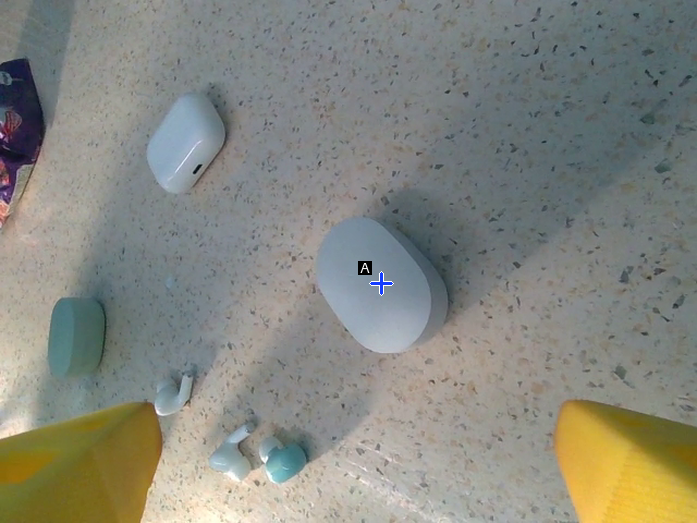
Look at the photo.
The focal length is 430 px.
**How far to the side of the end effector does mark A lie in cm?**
Right by 1.0 centimeters

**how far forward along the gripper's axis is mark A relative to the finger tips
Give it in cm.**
~7.4 centimeters

